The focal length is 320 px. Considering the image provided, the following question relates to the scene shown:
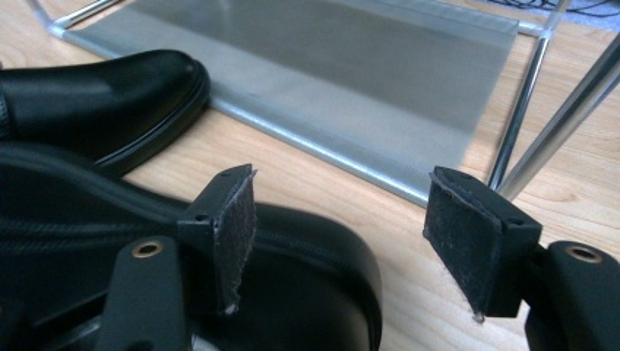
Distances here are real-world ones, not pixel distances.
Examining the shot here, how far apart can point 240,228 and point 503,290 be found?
0.064m

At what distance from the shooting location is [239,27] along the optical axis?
13.94 inches

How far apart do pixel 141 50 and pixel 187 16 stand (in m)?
0.076

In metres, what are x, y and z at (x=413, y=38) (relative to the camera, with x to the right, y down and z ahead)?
(0.108, -0.143, 0.331)

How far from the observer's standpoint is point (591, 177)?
0.747 ft

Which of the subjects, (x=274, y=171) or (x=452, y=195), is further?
(x=274, y=171)

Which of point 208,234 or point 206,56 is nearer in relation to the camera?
point 208,234

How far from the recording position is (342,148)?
0.795 feet

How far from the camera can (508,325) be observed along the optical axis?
172 mm

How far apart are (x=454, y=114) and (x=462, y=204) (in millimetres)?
210

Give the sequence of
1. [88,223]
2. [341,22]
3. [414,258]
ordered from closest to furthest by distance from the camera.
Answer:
1. [88,223]
2. [414,258]
3. [341,22]

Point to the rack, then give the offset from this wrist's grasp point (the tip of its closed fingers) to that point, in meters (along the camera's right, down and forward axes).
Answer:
(351, 81), offset (0.030, -0.093, 0.181)

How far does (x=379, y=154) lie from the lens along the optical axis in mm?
241

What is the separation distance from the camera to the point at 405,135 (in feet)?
0.827

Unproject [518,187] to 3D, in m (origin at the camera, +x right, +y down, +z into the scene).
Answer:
(0.108, 0.007, 0.163)

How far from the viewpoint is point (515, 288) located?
0.227 ft

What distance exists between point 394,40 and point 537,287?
1.034 ft

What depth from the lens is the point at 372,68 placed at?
0.304m
